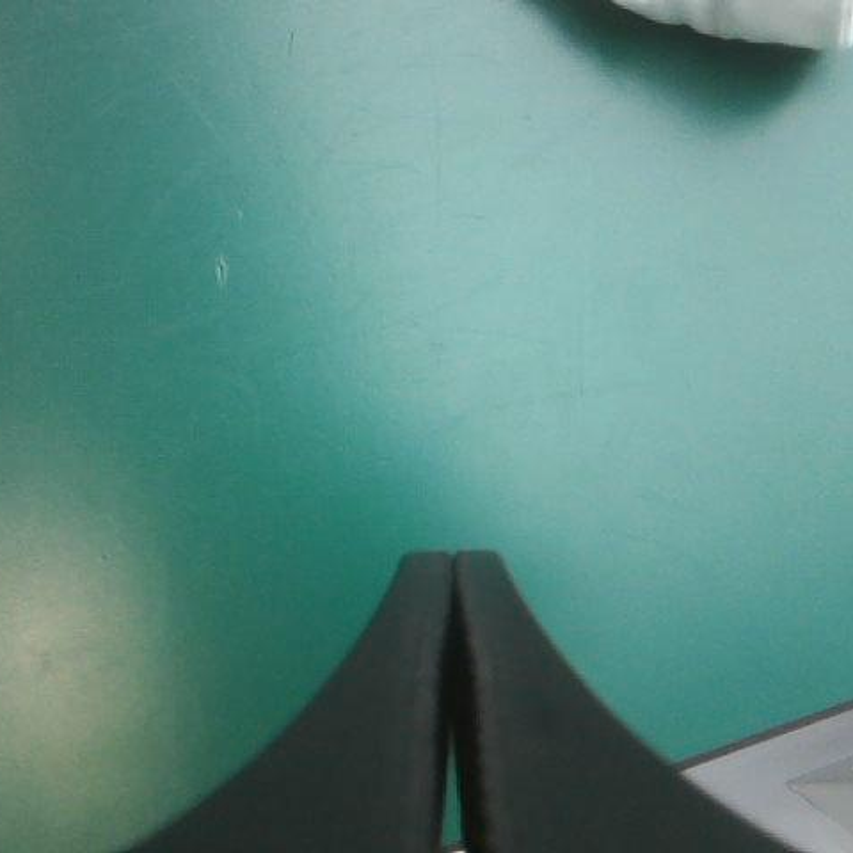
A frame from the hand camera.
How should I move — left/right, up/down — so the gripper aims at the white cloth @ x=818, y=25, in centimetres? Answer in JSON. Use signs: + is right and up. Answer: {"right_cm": 9.8, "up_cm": 7.7}
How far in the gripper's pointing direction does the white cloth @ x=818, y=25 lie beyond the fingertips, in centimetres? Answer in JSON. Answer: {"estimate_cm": 15.2}
